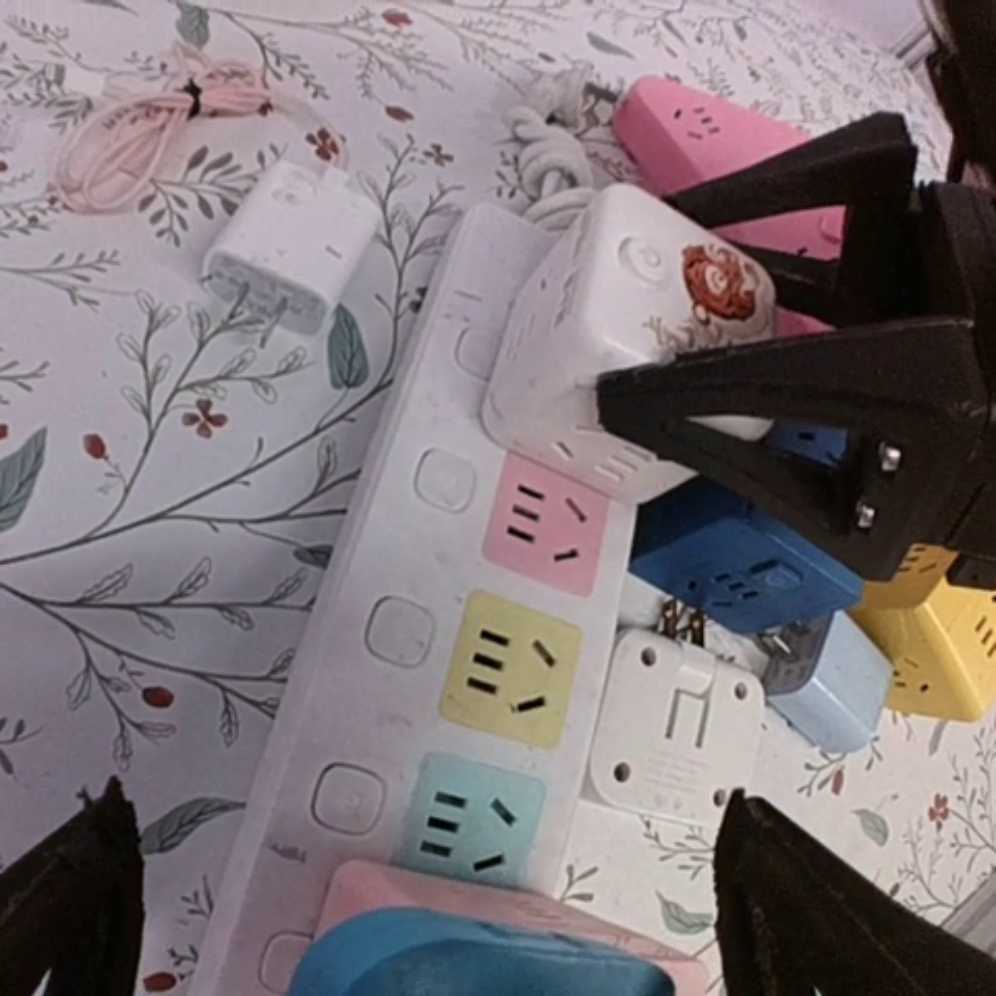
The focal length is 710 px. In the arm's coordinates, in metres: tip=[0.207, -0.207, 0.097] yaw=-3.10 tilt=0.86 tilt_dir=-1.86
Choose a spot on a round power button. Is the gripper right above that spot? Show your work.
Round power button: at (642, 264)
Spot straight below the gripper: (335, 807)
Error right in the picture ≈ 0.050 m
Error up in the picture ≈ 0.115 m
Picture right, in the arm's axes = (cos(yaw), sin(yaw)) = (cos(-3.10), sin(-3.10)) = (-0.999, -0.042)
Picture up, in the arm's axes = (-sin(yaw), cos(yaw)) = (0.042, -0.999)
Move = error right × picture right + error up × picture up = 0.050 × (-0.999, -0.042) + 0.115 × (0.042, -0.999) = (-0.045, -0.117) m
Goal = tip + move = (0.207, -0.207) + (-0.045, -0.117) = (0.162, -0.324) m
Distance to move = √((-0.045)² + (-0.117)²) = 0.125 m
Lined up (within 0.02 m)? 0.125 ≥ 0.02, so no
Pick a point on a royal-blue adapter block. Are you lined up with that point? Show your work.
Royal-blue adapter block: at (748, 563)
Spot straight below the gripper: (335, 807)
Error right in the picture ≈ 0.115 m
Error up in the picture ≈ 0.062 m
Picture right, in the arm's axes = (cos(yaw), sin(yaw)) = (cos(-3.10), sin(-3.10)) = (-0.999, -0.042)
Picture up, in the arm's axes = (-sin(yaw), cos(yaw)) = (0.042, -0.999)
Move = error right × picture right + error up × picture up = 0.115 × (-0.999, -0.042) + 0.062 × (0.042, -0.999) = (-0.112, -0.067) m
Goal = tip + move = (0.207, -0.207) + (-0.112, -0.067) = (0.095, -0.274) m
Distance to move = √((-0.112)² + (-0.067)²) = 0.131 m
Lined up (within 0.02 m)? 0.131 ≥ 0.02, so no
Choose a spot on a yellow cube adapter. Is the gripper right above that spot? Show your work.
Yellow cube adapter: at (965, 642)
Spot straight below the gripper: (335, 807)
Error right in the picture ≈ 0.213 m
Error up in the picture ≈ 0.034 m
Picture right, in the arm's axes = (cos(yaw), sin(yaw)) = (cos(-3.10), sin(-3.10)) = (-0.999, -0.042)
Picture up, in the arm's axes = (-sin(yaw), cos(yaw)) = (0.042, -0.999)
Move = error right × picture right + error up × picture up = 0.213 × (-0.999, -0.042) + 0.034 × (0.042, -0.999) = (-0.211, -0.043) m
Goal = tip + move = (0.207, -0.207) + (-0.211, -0.043) = (-0.004, -0.250) m
Distance to move = √((-0.211)² + (-0.043)²) = 0.215 m
Lined up (within 0.02 m)? 0.215 ≥ 0.02, so no
